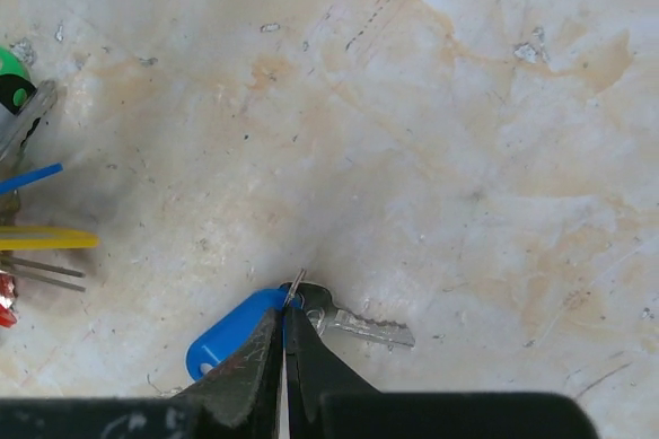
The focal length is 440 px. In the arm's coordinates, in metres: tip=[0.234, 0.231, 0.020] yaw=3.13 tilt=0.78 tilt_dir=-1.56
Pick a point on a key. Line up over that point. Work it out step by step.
Key: at (324, 314)
Where the gripper would land: (287, 309)
Gap right in the image ≈ 0.013 m
Gap up in the image ≈ -0.001 m
Image right, in the arm's axes = (cos(yaw), sin(yaw)) = (cos(3.13), sin(3.13)) = (-1.000, 0.012)
Image up, in the arm's axes = (-sin(yaw), cos(yaw)) = (-0.012, -1.000)
Move = gap right * image right + gap up * image up = 0.013 * (-1.000, 0.012) + (-0.001) * (-0.012, -1.000) = (-0.013, 0.001) m
New position = tip + move = (0.234, 0.231) + (-0.013, 0.001) = (0.221, 0.232) m
Distance to move = sqrt((-0.013)^2 + 0.001^2) = 0.013 m
Lined up to begin with (within 0.02 m)? 0.013 < 0.02, so yes
